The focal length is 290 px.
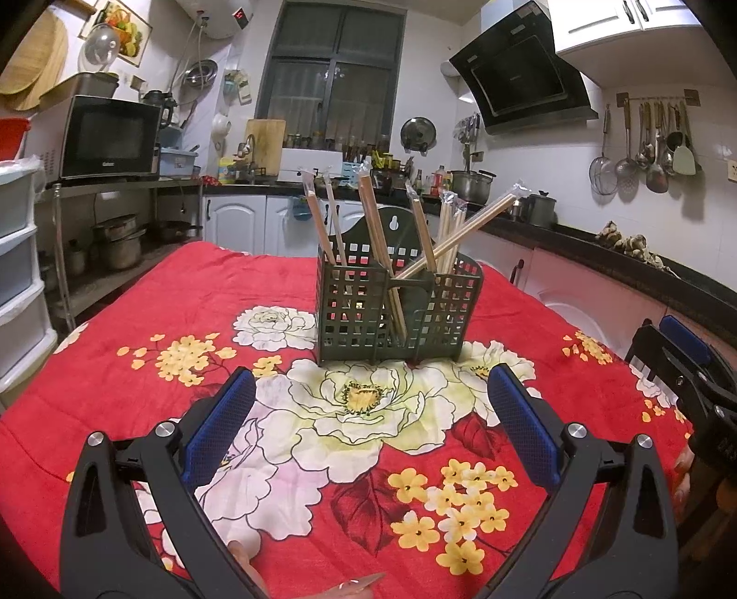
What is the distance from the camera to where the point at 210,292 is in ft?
1.303

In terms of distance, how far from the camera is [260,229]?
163.5 cm

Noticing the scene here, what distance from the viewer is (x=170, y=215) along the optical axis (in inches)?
57.06

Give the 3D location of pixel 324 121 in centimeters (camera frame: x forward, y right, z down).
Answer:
(202.1, -36.9, -147.5)

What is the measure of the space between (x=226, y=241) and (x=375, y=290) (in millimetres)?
1654

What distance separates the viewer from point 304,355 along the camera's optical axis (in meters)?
0.296

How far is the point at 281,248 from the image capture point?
1.705m

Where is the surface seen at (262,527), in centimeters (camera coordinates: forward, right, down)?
(11.5, -6.0, 13.1)

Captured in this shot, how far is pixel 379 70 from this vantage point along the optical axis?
189.6cm

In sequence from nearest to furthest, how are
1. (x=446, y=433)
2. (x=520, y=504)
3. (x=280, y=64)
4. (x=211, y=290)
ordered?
1. (x=520, y=504)
2. (x=446, y=433)
3. (x=211, y=290)
4. (x=280, y=64)

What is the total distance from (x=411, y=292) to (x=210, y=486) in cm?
24.8

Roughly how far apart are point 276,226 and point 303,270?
122.6cm

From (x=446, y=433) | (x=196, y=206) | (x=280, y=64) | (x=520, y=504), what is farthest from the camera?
(x=280, y=64)

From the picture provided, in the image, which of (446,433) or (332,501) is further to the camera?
(446,433)

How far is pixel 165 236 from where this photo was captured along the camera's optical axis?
4.152 feet

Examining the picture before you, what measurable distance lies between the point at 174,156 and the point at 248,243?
72.9 centimetres

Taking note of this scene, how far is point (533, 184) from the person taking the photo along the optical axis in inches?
48.92

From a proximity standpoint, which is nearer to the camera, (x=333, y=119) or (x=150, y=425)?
(x=150, y=425)

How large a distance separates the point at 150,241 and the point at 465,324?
1.565 m

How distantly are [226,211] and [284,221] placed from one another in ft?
1.266

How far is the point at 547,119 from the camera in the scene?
98.5cm

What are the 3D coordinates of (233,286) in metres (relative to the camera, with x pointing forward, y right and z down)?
(0.431, -0.221, -0.020)
